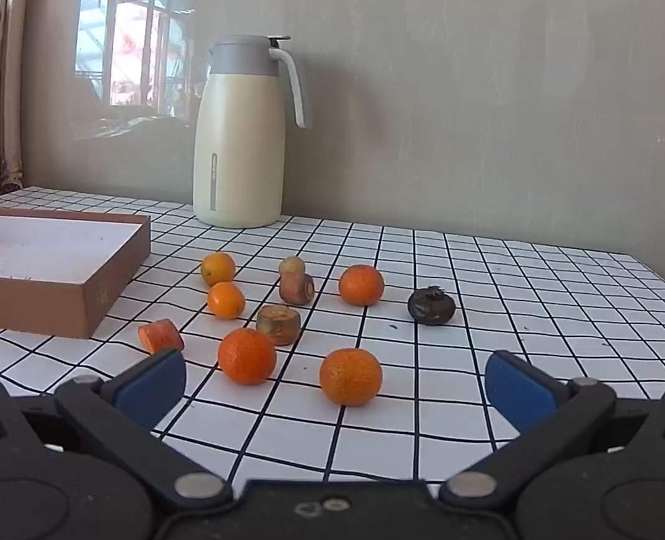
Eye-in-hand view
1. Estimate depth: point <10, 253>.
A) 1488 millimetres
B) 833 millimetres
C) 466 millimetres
C
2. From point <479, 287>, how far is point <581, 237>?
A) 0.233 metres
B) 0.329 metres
B
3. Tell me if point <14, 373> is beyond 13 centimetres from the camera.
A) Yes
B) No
A
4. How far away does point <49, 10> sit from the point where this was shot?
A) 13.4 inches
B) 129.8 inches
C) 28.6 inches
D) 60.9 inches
C
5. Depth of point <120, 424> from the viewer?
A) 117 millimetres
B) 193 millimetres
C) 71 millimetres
C
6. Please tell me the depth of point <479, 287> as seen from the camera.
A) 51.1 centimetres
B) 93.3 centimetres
A
